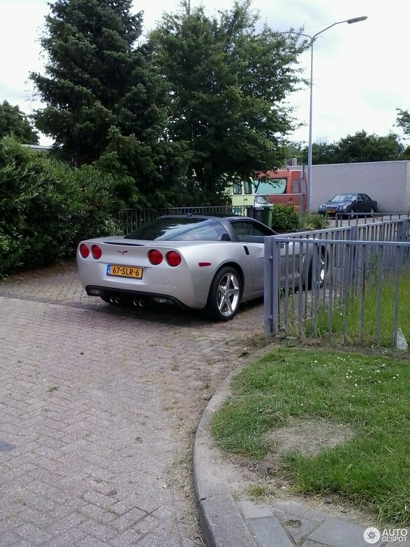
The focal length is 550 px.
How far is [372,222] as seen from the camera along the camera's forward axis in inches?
356

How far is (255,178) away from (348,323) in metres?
13.3

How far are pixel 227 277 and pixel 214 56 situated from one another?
1073 cm

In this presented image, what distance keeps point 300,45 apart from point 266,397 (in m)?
17.0

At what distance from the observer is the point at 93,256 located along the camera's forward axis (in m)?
7.08

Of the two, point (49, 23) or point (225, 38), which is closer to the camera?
point (49, 23)

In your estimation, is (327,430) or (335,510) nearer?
(335,510)

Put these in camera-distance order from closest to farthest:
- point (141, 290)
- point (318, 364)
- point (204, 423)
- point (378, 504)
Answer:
point (378, 504) < point (204, 423) < point (318, 364) < point (141, 290)

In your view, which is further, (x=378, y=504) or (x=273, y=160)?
(x=273, y=160)

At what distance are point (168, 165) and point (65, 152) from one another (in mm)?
2722

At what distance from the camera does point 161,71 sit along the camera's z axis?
16.2 meters

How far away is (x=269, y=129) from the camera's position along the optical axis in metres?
17.1

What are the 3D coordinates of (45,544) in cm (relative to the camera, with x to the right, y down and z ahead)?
(-78, 133, 267)

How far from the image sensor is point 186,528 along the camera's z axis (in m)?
2.82

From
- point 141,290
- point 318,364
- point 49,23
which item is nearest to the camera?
point 318,364

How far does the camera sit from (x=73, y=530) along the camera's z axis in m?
2.79

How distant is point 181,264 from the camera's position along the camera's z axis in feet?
20.8

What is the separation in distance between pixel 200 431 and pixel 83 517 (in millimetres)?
1079

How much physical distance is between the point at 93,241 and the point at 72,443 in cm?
378

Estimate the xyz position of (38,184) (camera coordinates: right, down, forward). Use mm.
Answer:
(-3142, -1675, 10297)

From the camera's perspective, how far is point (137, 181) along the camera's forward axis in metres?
13.9

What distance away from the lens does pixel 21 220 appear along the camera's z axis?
10.1 metres

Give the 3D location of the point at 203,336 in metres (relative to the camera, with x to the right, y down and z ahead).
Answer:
(-0.02, 0.73, 6.32)
